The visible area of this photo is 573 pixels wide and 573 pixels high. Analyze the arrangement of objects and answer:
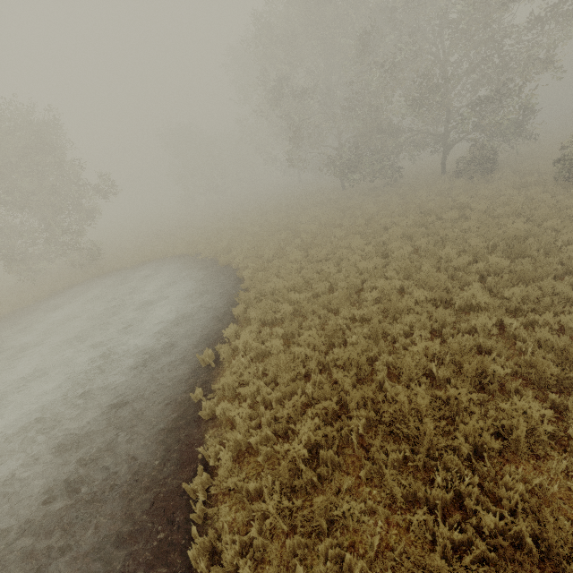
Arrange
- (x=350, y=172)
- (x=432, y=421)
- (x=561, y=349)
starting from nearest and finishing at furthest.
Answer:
1. (x=432, y=421)
2. (x=561, y=349)
3. (x=350, y=172)

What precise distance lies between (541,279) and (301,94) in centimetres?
1939

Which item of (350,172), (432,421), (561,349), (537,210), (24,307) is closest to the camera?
(432,421)

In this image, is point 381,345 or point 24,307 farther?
point 24,307

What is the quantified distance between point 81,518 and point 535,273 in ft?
36.8

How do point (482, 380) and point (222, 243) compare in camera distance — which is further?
point (222, 243)

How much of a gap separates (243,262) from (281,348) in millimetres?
8109

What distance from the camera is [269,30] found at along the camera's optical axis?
891 inches

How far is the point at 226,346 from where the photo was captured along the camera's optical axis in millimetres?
7855

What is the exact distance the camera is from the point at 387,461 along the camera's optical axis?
170 inches

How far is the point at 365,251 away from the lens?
11.9 meters

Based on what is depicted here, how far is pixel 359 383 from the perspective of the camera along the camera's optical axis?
6.19 metres

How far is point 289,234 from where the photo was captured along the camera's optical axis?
17000 mm

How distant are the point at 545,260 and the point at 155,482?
10.9 meters

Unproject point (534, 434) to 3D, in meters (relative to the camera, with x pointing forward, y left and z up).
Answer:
(4.36, -3.76, -2.25)

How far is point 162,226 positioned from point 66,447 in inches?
1241

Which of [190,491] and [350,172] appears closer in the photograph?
[190,491]

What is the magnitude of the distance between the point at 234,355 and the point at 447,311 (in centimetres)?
571

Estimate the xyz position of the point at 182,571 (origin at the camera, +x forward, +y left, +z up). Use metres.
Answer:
(3.92, 1.43, -3.90)

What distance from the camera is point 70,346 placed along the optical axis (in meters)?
11.4

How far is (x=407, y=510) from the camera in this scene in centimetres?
395

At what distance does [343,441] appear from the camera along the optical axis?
5070mm

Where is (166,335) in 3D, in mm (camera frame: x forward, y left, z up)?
(10312, 4302, -1756)
